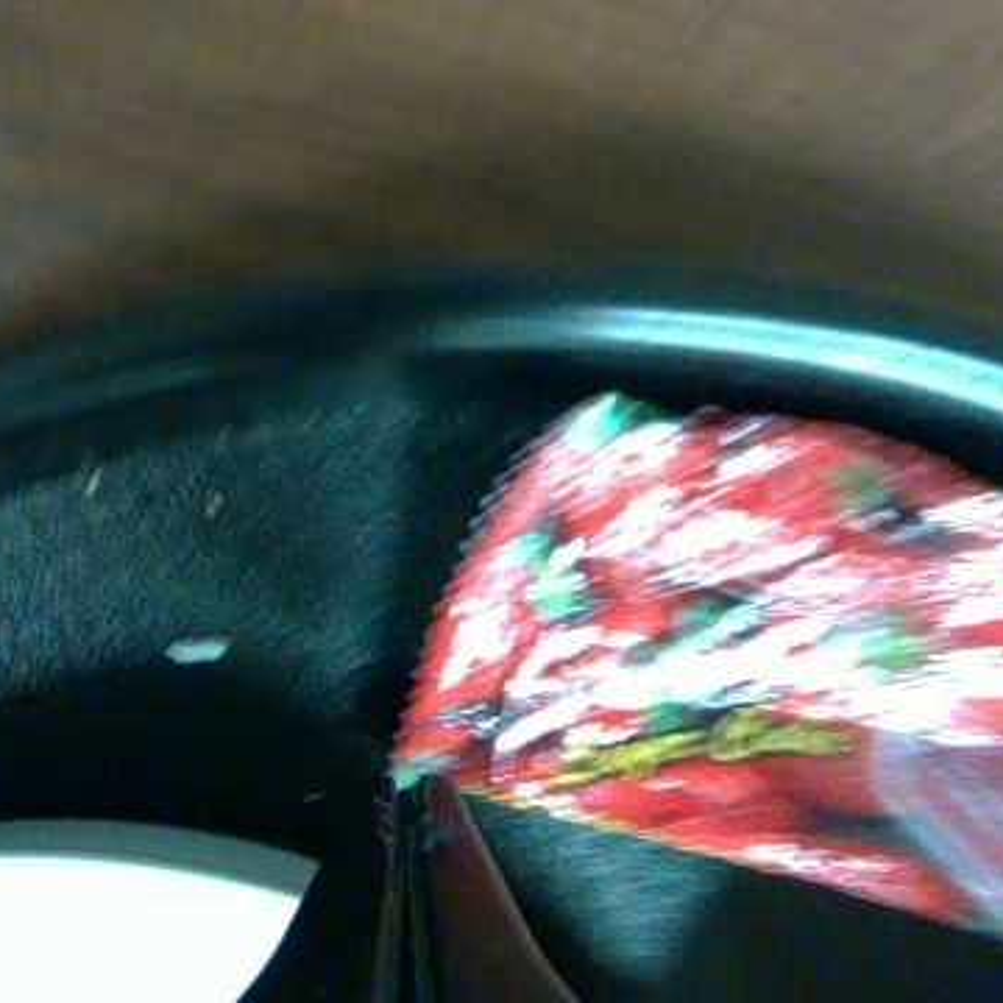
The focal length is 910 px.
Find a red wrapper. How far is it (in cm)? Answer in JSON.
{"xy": [795, 658], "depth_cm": 11.0}
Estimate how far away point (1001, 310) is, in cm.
11.3
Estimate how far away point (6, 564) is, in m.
0.11
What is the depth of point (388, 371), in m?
0.11
